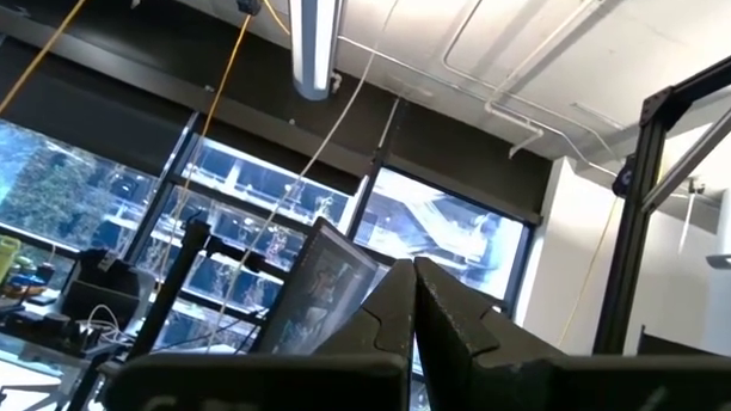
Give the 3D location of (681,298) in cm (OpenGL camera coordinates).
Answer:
(278.0, -81.4, -330.7)

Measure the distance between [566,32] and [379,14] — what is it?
1.34 meters

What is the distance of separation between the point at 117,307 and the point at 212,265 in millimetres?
1374

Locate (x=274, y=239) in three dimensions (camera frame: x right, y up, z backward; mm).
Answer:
(-804, -300, -3429)

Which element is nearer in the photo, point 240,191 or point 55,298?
point 55,298

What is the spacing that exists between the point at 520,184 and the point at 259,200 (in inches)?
96.77

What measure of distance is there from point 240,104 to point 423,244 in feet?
6.84

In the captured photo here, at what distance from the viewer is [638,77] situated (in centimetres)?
261.2

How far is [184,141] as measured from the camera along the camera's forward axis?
11.258ft

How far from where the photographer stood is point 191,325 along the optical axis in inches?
127.44

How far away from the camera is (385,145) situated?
11.806ft

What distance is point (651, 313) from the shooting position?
323.2cm

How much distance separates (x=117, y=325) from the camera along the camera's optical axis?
1.92 m

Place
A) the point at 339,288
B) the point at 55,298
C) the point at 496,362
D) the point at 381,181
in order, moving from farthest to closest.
the point at 381,181
the point at 55,298
the point at 339,288
the point at 496,362

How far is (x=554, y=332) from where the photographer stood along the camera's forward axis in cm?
319.0

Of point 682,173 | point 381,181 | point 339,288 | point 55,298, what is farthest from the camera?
point 381,181

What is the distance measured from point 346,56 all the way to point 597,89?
2.07 meters

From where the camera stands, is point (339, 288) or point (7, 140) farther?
point (7, 140)

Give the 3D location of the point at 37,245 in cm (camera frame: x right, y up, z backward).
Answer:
(-263.4, -32.1, -313.2)

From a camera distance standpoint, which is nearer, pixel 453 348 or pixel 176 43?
pixel 453 348

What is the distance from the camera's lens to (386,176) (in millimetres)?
3634

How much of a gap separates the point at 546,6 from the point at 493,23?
352 mm

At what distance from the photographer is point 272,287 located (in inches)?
132.91
